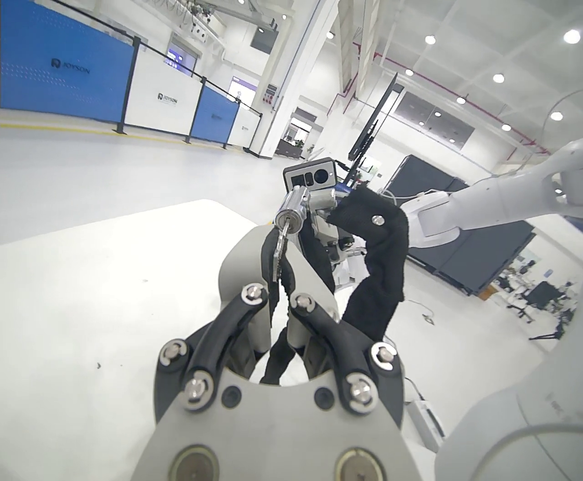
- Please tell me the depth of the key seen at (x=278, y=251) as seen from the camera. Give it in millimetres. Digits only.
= 116
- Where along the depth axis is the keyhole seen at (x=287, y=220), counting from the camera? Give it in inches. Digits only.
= 5.6
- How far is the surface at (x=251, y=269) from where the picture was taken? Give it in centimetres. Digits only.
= 10.3
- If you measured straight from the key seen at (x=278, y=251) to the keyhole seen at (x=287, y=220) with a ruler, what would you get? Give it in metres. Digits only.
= 0.032
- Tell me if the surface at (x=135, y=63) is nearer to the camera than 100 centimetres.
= no
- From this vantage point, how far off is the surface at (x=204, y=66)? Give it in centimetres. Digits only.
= 513.5
